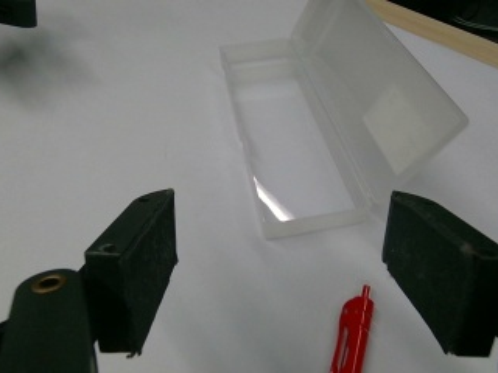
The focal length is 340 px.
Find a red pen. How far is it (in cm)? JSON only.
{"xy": [358, 306], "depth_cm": 18.6}
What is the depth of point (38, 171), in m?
0.265
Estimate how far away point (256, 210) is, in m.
0.237
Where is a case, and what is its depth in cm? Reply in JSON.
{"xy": [324, 95], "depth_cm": 31.0}
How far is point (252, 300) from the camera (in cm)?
19.7
